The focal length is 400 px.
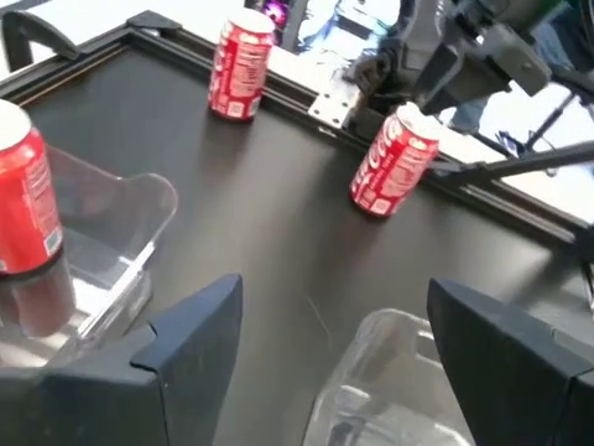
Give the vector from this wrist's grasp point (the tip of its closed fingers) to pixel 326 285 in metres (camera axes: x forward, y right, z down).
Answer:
(0.298, 0.019, 0.043)

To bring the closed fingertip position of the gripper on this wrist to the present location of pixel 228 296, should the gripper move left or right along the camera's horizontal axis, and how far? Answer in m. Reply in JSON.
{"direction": "left", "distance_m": 0.026}

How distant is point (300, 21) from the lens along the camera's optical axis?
1911 millimetres

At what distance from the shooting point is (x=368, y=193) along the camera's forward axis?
47.6cm

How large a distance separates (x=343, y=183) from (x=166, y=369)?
47.5cm

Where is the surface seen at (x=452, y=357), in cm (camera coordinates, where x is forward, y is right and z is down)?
(9.2, 3.6, 3.1)

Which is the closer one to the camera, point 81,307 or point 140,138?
point 81,307

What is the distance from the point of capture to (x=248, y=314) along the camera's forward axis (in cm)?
36.1

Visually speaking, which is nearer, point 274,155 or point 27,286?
point 27,286

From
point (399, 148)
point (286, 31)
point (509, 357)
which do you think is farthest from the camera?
point (286, 31)

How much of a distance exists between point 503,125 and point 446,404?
2437mm

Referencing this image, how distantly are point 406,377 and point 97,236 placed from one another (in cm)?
29.6

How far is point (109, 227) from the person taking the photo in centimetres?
36.3

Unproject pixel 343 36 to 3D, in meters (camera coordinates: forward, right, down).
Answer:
(2.639, 0.307, -1.226)

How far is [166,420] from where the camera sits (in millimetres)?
61

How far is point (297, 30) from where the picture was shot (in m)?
1.94

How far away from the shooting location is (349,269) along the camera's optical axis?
0.43 m

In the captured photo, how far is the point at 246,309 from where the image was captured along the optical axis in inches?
14.34

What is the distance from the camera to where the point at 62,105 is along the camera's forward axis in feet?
1.52

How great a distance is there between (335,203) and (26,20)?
1.402ft

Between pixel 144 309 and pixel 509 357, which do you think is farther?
pixel 144 309

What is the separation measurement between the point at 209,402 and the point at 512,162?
0.54m

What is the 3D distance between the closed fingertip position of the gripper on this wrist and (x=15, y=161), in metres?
0.24

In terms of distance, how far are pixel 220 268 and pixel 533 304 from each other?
379 mm

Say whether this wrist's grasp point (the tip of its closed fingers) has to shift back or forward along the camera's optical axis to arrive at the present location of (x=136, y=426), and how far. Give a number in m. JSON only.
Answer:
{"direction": "back", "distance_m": 0.057}

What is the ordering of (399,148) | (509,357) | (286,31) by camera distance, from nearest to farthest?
(509,357) < (399,148) < (286,31)

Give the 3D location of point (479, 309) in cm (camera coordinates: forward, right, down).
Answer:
(8.2, 3.8, 1.8)
